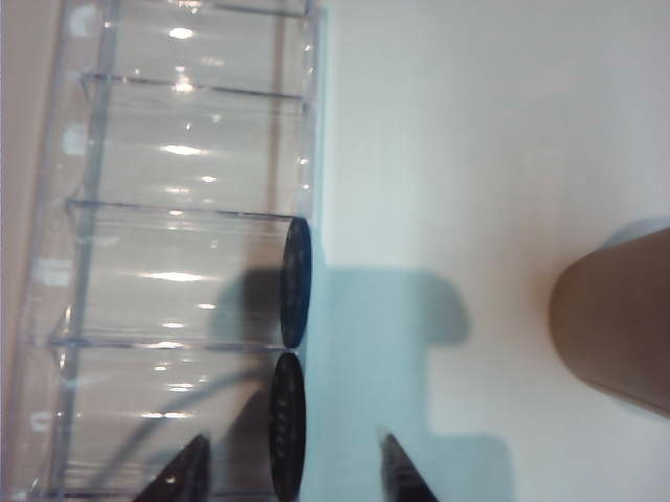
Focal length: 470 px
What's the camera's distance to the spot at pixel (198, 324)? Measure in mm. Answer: About 153 millimeters.
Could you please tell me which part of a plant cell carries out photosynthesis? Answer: Photosynthesis takes place in the chloroplasts.
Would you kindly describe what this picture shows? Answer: A robot's gripper is positioned above a pale surface, with a clear divided tray holding two dark discs on the left and a brownish rounded object on the right.
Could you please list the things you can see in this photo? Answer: I can see a clear plastic tray with compartments, two dark discs, a brownish rounded object, a pale surface and the tips of a gripper.
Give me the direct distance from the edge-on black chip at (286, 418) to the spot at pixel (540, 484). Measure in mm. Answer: That's roughly 97 millimeters.
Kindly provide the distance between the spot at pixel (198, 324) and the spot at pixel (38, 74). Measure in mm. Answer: Best guess: 99 millimeters.
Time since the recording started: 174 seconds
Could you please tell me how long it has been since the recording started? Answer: It has been 174 seconds since the recording started.
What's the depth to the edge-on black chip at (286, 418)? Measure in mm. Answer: 128 millimeters from the camera.
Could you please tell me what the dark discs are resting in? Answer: The dark discs are in the clear plastic tray, standing on edge.
